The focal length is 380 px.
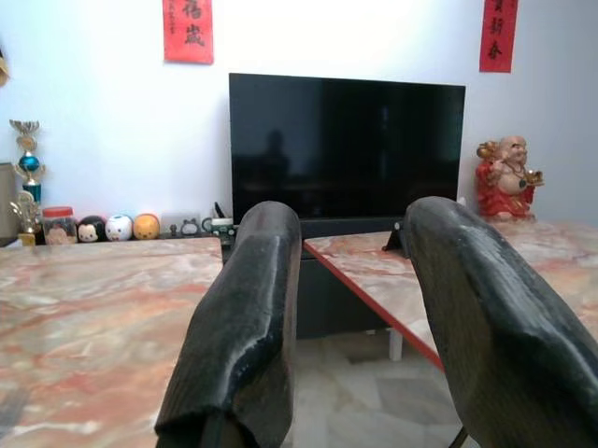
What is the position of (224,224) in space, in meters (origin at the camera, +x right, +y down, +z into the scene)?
(-0.322, 0.030, 1.608)

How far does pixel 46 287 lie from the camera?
666 millimetres

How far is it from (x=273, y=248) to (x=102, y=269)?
0.81m

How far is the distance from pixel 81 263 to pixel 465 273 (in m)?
0.89

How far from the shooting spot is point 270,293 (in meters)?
0.06

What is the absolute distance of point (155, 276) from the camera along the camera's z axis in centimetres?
71.9

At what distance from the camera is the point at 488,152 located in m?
1.79

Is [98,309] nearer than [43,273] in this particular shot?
Yes

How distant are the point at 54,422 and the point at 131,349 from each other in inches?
4.86

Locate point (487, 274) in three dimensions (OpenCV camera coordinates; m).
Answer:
(0.032, 0.010, 0.064)

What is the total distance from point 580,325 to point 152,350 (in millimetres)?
487

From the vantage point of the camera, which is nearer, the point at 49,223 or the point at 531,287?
the point at 531,287

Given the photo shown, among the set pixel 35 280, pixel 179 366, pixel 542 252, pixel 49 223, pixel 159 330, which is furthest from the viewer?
pixel 49 223

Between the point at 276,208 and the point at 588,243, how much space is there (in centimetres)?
112.4

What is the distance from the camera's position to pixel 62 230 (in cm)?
137.0

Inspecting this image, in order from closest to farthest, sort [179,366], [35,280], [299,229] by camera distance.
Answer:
[179,366]
[299,229]
[35,280]

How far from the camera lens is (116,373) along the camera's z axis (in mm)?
418

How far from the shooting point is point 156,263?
797mm

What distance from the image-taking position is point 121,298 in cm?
61.6

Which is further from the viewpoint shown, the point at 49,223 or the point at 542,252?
the point at 49,223

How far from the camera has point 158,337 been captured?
1.625ft

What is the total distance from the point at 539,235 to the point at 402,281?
568 mm

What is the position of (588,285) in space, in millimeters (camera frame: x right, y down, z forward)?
(514, 121, 661)
